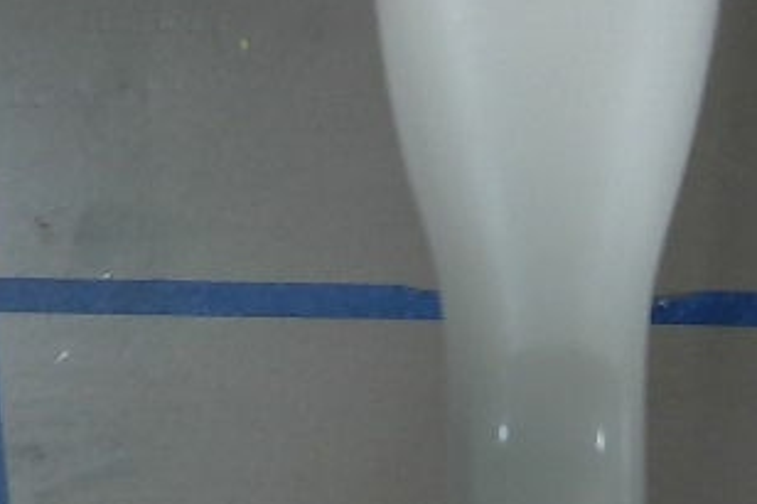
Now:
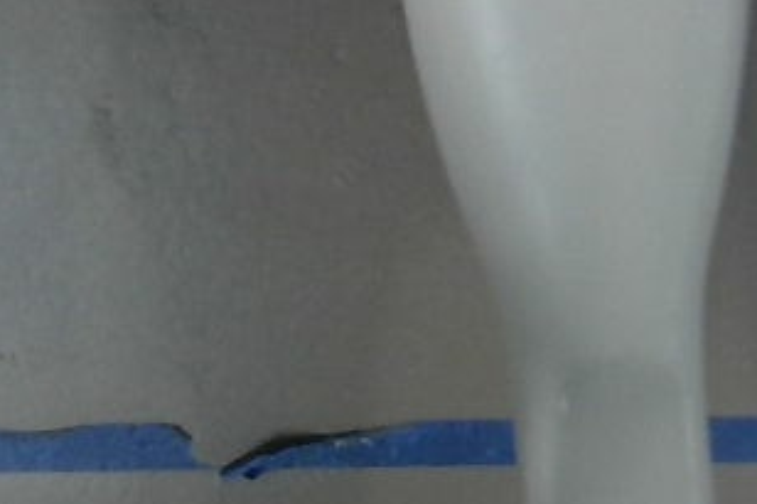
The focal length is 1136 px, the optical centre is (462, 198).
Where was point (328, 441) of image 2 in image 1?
hidden
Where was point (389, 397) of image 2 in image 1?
[679, 271]
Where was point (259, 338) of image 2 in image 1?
hidden
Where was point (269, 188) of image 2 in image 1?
hidden
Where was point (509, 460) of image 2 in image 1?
[756, 322]
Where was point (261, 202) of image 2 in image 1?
hidden
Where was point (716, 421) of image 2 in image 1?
out of view
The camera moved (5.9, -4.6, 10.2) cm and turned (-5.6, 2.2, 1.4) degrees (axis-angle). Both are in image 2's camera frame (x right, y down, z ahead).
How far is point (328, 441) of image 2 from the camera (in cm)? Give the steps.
In image 1: hidden, so can't triangulate
Estimated depth ≈ 20.4 cm
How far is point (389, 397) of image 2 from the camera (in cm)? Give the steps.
In image 1: (679, 271)
Lens distortion: small
Corrected for the turn = (679, 271) rotated by (5.6, -2.2, -1.4) degrees = (634, 155)
Shift in x = 634 - 389 = 245 px
Pixels from centre = 634 - 462 = 172 px
Depth = (focal length × move right - pixels from centre × move ahead) / shift = (1136 × 5.9 - 172 × 10.2) / 245 = (6702.4 - 1754.4) / 245 = 4948 / 245 = 20.2 cm
